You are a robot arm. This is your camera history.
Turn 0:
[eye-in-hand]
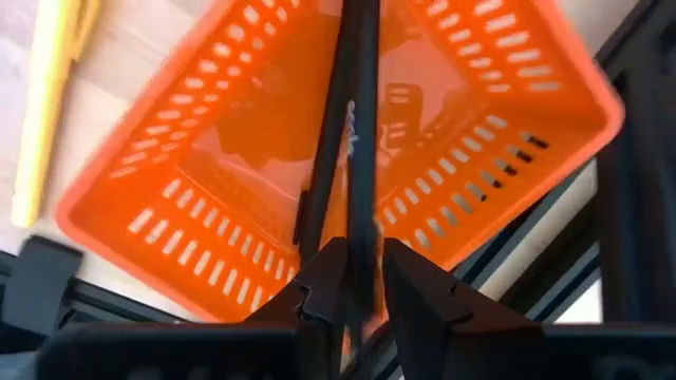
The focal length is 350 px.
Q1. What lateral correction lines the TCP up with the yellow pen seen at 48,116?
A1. 5.2 inches left

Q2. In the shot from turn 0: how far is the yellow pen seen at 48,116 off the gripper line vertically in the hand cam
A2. 1.4 inches up

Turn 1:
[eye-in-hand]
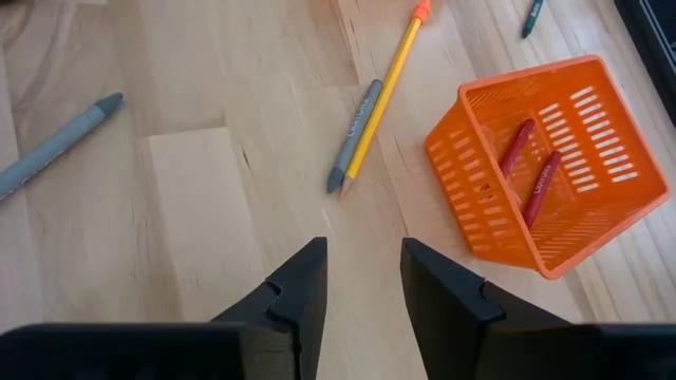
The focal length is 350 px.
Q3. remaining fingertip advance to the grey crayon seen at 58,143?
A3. Approximately 2.2 inches

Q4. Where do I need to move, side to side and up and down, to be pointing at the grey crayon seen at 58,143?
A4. 5.4 inches left; 0.9 inches up

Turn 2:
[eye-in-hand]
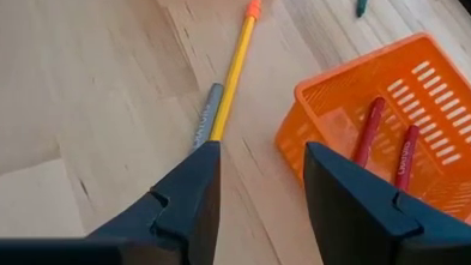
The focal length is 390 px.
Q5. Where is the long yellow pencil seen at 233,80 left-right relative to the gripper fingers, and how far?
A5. 0.4 inches left

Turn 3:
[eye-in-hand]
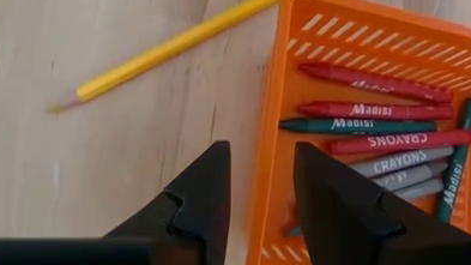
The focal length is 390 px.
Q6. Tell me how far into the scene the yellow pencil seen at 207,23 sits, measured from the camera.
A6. Approximately 7.4 inches

